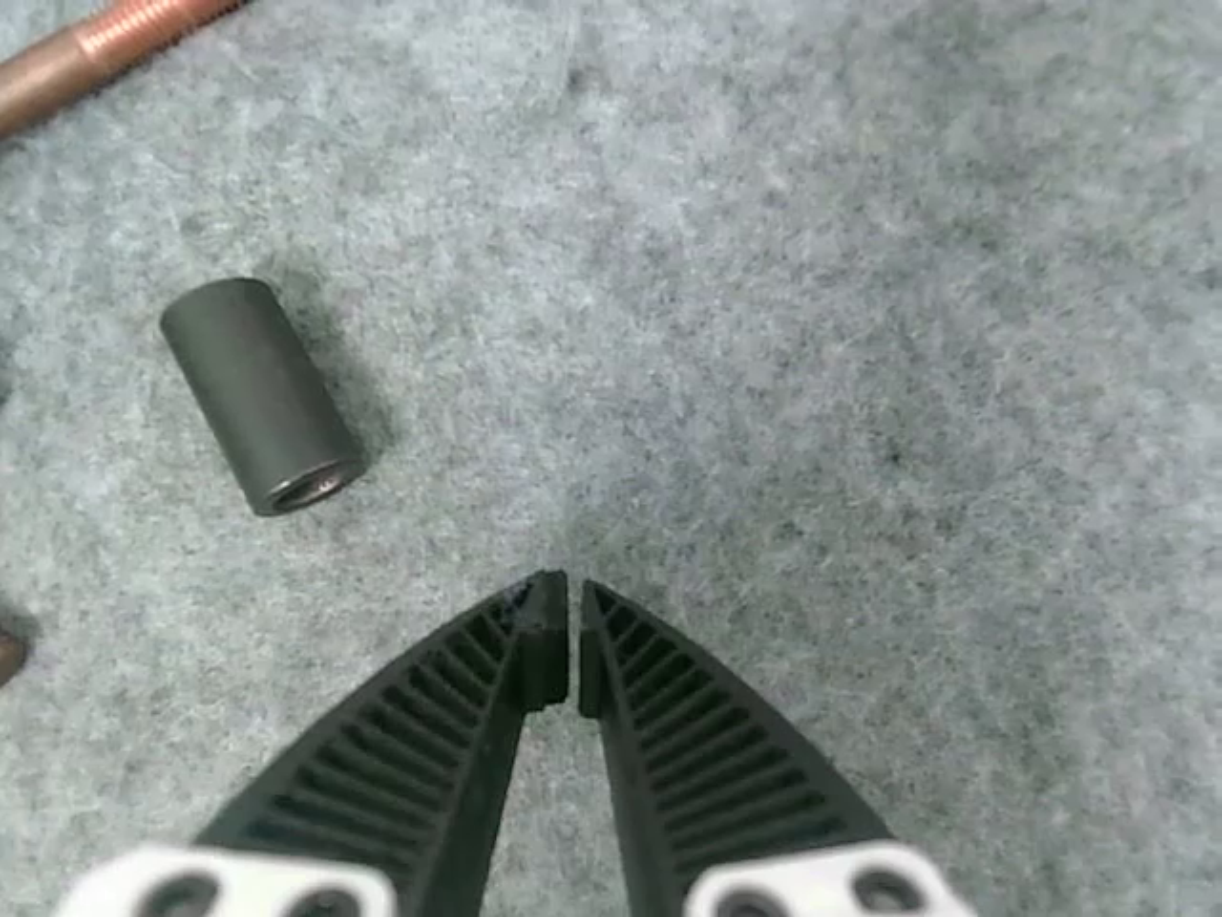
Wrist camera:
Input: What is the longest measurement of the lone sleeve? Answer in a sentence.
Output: The longest measurement of the lone sleeve is around 3.7 cm.
